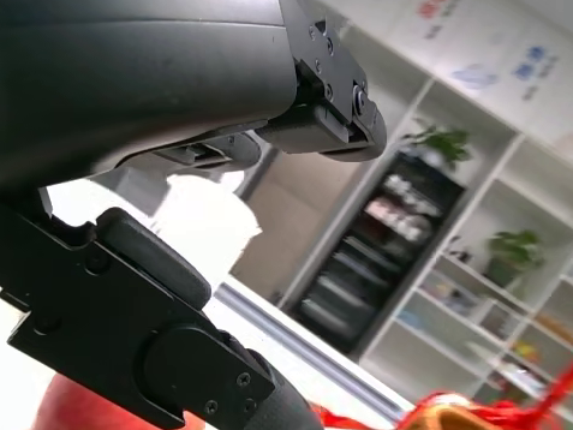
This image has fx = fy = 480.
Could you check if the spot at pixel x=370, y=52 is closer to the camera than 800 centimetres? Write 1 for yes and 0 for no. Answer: 1
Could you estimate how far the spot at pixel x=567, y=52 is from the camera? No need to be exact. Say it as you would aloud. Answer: Three hundred twenty-six centimetres
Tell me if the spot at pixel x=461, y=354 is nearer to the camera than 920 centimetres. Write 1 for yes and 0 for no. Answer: 1
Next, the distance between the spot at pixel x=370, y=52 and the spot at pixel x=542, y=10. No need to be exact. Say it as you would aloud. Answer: One hundred nineteen centimetres
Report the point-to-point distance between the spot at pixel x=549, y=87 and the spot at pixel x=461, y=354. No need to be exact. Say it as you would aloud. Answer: Two hundred nine centimetres
